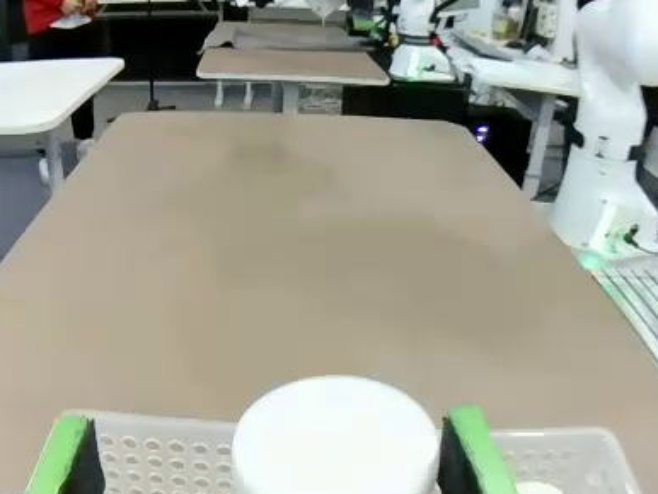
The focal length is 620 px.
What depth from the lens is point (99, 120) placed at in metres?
3.675

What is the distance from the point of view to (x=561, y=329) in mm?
514

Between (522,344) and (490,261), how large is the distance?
14.1 centimetres

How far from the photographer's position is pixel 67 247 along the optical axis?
1.866ft

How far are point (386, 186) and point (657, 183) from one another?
141.52 inches

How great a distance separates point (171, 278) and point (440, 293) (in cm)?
24.2

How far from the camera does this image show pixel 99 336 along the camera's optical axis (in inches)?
17.71

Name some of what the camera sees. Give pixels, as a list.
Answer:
- cap (333,448)

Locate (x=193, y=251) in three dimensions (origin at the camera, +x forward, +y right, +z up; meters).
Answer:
(0.581, -0.130, -0.004)

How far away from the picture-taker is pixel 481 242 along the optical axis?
0.653m

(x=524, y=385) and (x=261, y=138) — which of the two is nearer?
(x=524, y=385)

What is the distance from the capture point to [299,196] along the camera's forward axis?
71.8 cm

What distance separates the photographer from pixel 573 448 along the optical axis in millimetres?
294

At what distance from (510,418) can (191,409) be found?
8.67 inches

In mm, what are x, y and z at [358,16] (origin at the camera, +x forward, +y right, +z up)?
(685, 38, 268)

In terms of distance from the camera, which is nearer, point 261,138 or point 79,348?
point 79,348

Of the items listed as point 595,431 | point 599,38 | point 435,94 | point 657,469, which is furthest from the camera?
point 435,94

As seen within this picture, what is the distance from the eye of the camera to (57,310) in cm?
47.4
